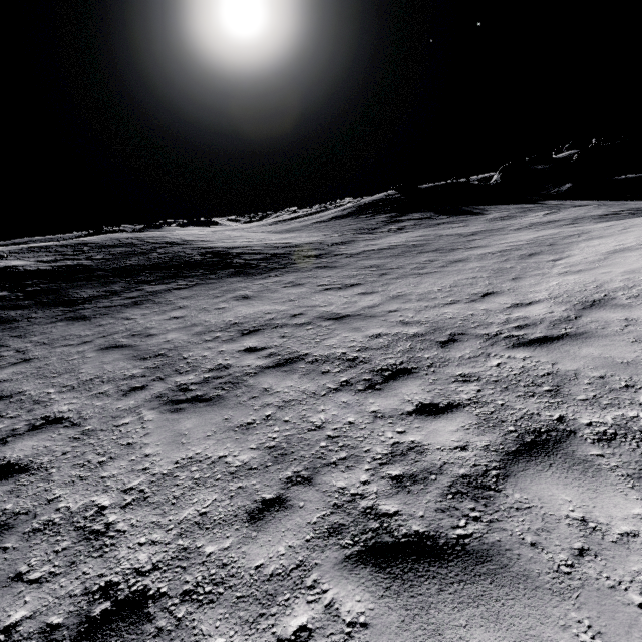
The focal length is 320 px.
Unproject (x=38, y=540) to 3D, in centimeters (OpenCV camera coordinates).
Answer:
(-285, 221, 324)

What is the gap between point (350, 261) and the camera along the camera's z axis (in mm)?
14031

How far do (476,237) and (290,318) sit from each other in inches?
453

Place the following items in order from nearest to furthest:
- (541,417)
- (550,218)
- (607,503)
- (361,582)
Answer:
(361,582) < (607,503) < (541,417) < (550,218)

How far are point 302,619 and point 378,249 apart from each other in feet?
49.1

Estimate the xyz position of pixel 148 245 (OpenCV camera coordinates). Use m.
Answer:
(-11.50, -5.06, 21.45)

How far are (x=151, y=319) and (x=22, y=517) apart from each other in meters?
7.02

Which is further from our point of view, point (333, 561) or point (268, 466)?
point (268, 466)

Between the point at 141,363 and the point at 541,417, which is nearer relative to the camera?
the point at 541,417

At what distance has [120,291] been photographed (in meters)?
13.6

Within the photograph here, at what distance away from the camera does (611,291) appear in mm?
6203

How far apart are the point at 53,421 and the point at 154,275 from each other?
36.5 ft

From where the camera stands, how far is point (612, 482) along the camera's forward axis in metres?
2.71

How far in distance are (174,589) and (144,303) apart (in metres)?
10.9

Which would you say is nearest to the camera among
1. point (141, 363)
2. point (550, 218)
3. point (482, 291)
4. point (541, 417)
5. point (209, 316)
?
point (541, 417)

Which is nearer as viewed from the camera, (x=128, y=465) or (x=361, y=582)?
(x=361, y=582)

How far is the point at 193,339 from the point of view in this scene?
315 inches

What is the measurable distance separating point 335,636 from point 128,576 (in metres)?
1.86

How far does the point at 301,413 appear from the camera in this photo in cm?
454

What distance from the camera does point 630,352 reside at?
13.8ft

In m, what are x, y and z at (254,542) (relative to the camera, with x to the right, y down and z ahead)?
(-0.59, 1.97, 2.86)

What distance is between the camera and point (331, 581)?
2.44m

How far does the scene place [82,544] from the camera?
3.12 metres
